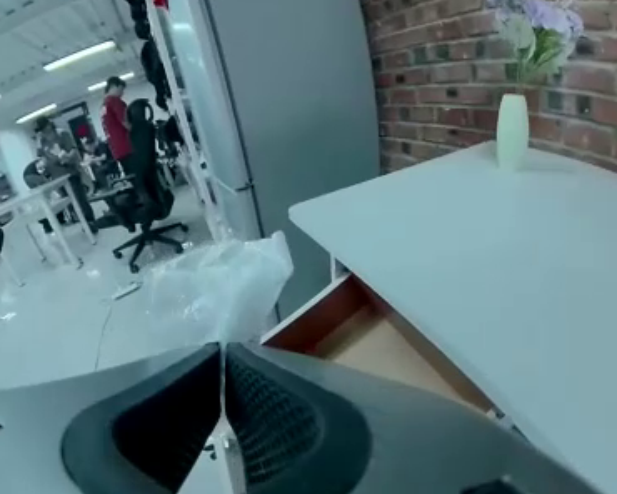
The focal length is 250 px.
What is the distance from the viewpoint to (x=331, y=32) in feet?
2.125

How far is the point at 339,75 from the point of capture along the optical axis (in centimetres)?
72.5

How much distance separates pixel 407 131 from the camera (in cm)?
87.3

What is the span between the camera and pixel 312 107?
723mm

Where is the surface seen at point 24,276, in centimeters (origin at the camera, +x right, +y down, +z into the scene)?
(-267.6, 39.7, 142.9)

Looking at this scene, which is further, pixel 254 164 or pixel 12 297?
pixel 12 297

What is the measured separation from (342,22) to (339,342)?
0.898m

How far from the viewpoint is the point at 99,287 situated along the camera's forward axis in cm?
137.3

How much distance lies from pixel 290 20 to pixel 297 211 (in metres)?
0.611

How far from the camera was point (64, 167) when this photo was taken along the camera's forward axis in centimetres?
157.1

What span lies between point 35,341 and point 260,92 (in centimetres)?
192.0

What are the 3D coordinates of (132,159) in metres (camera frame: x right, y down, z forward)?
(-1.126, -0.576, 1.302)

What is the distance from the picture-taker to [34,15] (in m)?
0.947

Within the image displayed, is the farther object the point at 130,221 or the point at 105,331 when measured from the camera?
the point at 130,221

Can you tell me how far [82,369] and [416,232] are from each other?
1514 mm

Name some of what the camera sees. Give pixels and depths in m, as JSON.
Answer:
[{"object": "drawer", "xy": [387, 349], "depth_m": 0.457}]

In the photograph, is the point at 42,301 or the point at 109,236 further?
the point at 109,236

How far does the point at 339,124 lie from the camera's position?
798 millimetres
